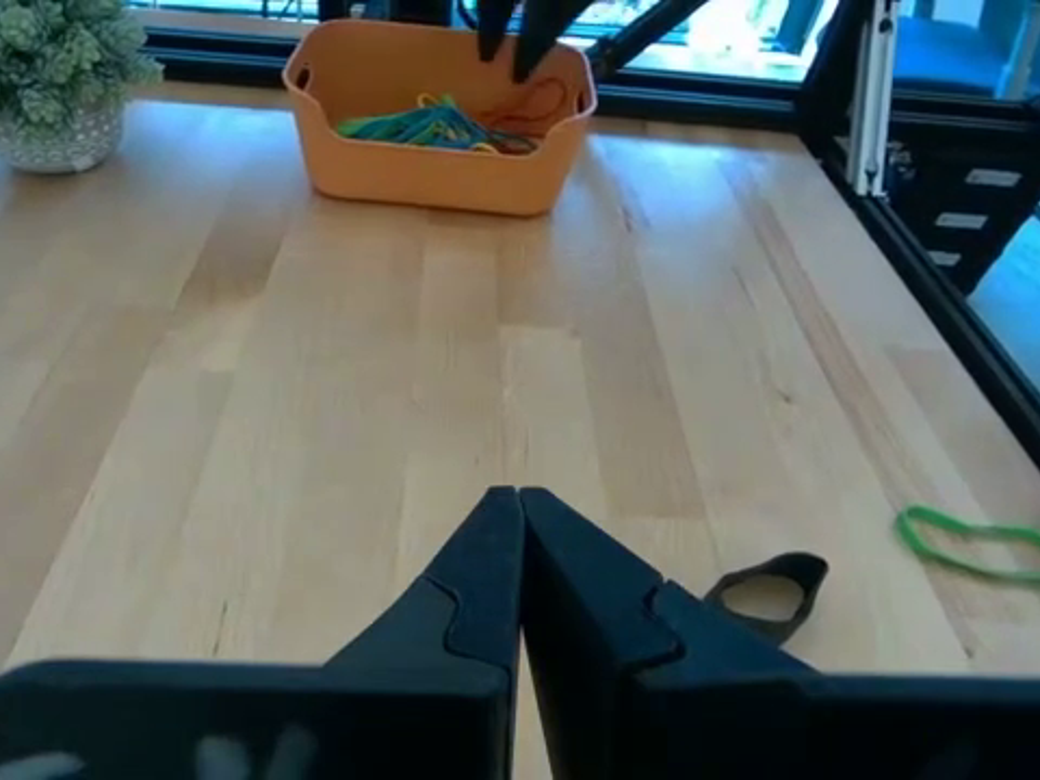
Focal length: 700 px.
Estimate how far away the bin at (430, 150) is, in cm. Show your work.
Actual size ≈ 18.9 cm
Edges: (290, 103), (586, 132)
Size in pixels = √((586 - 290)² + (132 - 103)²) = 297 px
Depth = focal length · actual size / size in pixels = 700 · 18.9 / 297 = 44.5 cm
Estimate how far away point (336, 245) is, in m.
0.46
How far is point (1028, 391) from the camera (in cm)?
39.7
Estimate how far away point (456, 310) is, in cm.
41.7
